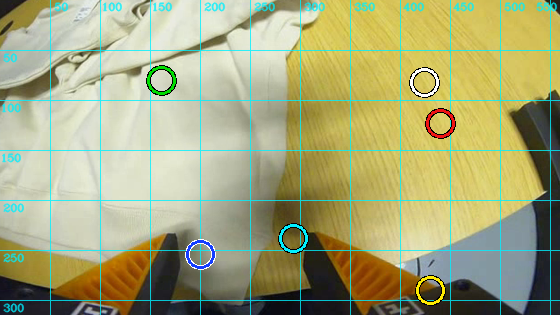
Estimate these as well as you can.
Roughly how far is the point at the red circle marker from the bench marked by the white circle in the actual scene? 4.0 cm
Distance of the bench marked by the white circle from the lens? 20.2 cm
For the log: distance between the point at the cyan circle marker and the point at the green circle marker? 18.0 cm
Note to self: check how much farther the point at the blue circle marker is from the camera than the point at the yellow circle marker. 9.0 cm
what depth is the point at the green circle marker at 22.6 cm
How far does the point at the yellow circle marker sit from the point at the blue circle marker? 13.8 cm
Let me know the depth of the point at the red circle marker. 18.9 cm
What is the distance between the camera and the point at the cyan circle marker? 17.7 cm
